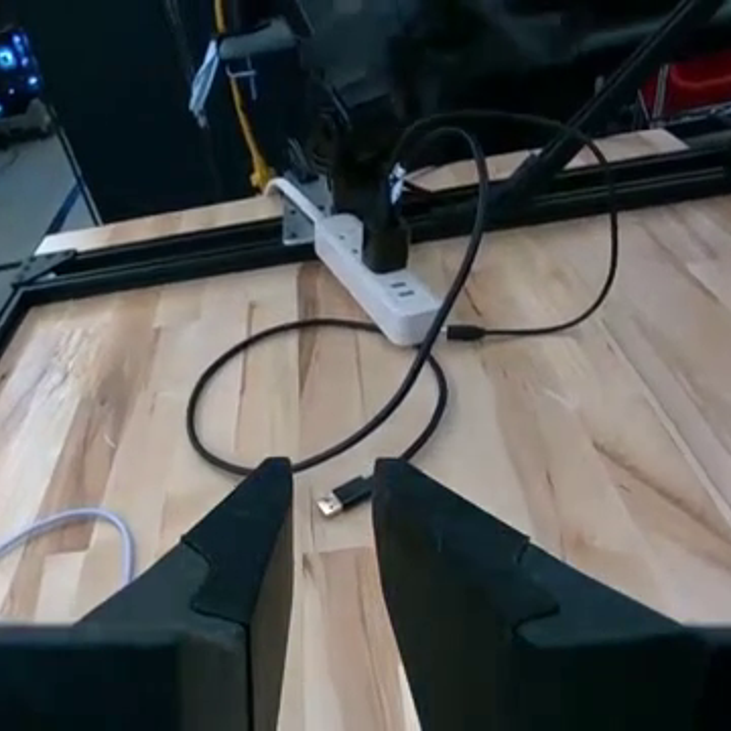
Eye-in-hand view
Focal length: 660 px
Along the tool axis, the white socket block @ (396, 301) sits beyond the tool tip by 41 centimetres.
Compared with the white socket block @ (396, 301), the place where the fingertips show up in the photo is lower.
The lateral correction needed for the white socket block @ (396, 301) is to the right.
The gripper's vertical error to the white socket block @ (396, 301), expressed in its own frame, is 7 centimetres down.
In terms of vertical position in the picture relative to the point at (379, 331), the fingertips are further down.
